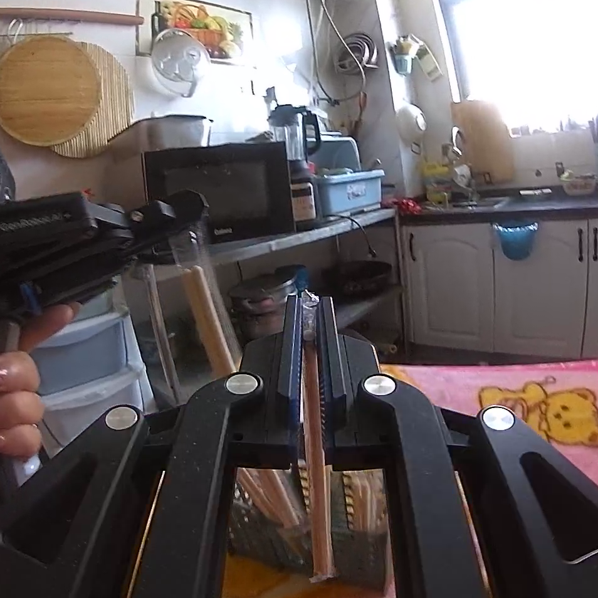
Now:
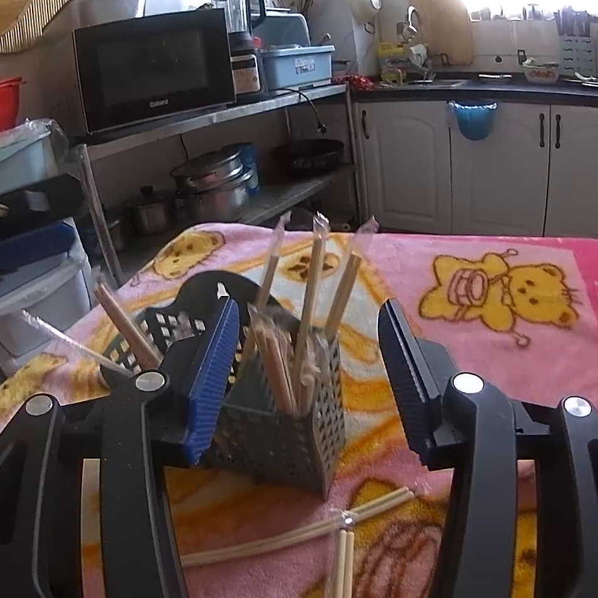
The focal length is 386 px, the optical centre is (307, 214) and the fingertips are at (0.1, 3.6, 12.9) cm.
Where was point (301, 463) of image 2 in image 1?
[368, 566]
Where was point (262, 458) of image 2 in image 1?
[334, 561]
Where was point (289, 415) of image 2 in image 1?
[365, 532]
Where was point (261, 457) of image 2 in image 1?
[333, 561]
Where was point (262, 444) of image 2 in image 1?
[337, 552]
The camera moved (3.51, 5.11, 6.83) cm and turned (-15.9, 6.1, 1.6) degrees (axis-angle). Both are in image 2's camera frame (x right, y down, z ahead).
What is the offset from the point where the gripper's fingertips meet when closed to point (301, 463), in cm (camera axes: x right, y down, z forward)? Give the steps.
Same point in image 1: (368, 566)
Lens distortion: too large to triangulate
Depth by eye ~ 22.5 cm
Right of the camera ~ -0.4 cm
Down from the camera ~ 17.1 cm
From the fingertips = (right, down, depth) - fingertips = (-0.4, 17.1, 22.5) - (0.1, 3.6, 12.9) = (-0.5, 13.5, 9.6) cm
Would closing now pinch that exact spot? no
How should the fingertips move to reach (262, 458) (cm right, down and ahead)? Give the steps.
Same point in image 1: (334, 561)
Lens distortion: too large to triangulate
Depth by eye ~ 23.7 cm
Right of the camera ~ -3.3 cm
Down from the camera ~ 17.6 cm
From the fingertips = (right, down, depth) - fingertips = (-3.3, 17.6, 23.7) - (0.1, 3.6, 12.9) = (-3.4, 14.0, 10.8) cm
Would closing now pinch that exact spot? no
